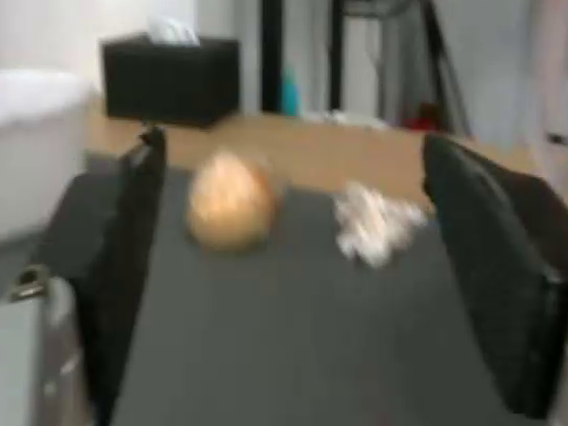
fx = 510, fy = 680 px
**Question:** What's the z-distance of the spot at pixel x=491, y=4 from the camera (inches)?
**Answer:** 108.5in

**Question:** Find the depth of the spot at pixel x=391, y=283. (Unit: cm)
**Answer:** 45.1cm

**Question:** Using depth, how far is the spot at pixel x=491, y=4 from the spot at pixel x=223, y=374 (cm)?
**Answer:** 282.0cm

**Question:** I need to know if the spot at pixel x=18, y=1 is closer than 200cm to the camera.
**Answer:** yep

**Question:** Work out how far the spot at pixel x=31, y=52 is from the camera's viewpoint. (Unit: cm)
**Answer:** 102.1cm

